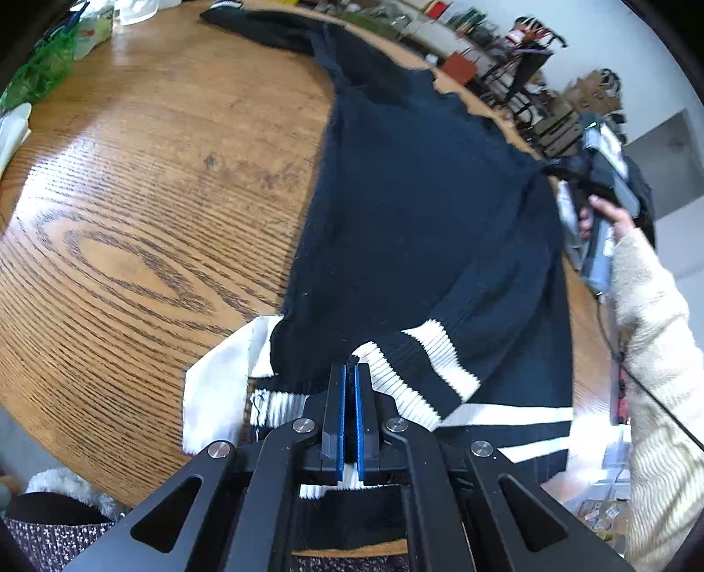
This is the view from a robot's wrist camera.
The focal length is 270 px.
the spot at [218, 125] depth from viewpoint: 15 cm
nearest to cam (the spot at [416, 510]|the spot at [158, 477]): the spot at [416, 510]
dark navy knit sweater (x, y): [418, 211]
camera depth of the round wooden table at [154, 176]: 12 cm
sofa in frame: no
